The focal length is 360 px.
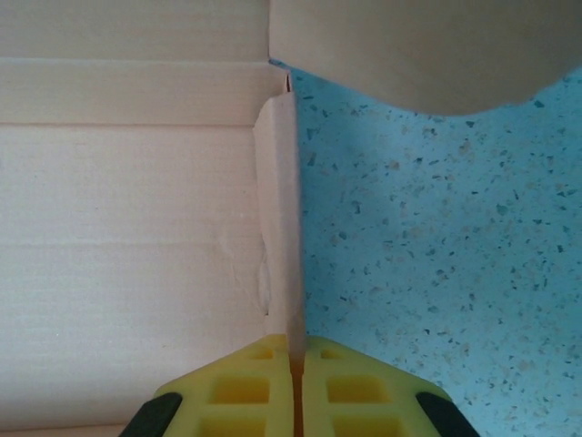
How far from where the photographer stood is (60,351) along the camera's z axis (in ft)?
0.38

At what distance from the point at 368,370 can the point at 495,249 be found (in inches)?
3.23

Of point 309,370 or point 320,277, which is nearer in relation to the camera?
point 309,370

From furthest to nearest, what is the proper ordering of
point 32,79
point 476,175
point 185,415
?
point 476,175
point 32,79
point 185,415

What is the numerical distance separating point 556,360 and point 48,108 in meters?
0.20

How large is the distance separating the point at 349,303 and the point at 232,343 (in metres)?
0.04

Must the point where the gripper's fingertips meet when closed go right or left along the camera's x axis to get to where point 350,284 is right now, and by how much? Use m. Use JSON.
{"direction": "right", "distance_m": 0.019}

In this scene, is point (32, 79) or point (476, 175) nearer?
point (32, 79)

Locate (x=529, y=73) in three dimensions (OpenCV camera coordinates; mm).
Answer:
(94, -59, 140)

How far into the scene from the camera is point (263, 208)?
11.3 cm

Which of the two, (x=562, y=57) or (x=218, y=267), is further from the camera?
(x=562, y=57)

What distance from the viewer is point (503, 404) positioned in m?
0.13

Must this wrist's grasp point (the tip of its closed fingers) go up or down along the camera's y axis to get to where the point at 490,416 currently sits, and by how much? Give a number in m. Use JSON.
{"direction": "down", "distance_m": 0.038}

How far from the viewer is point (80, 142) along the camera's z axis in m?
0.11

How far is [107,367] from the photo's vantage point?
0.12 m

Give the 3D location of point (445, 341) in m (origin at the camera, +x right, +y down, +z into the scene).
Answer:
(0.055, 0.043, 0.128)

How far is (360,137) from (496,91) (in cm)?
6.2

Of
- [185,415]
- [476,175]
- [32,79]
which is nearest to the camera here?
[185,415]

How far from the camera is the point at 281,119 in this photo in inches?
3.37

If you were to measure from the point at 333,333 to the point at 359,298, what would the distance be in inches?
0.61

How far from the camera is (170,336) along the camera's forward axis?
0.12 metres

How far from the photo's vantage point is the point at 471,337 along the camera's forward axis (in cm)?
12.8

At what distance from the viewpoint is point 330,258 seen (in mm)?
122

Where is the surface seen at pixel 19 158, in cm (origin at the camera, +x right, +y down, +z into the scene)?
(-8.6, -2.0, 11.1)

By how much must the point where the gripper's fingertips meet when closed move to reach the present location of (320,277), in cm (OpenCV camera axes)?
(0.8, -1.6, 2.9)

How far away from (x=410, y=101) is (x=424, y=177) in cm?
2.7

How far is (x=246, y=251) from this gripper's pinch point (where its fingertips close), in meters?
0.04
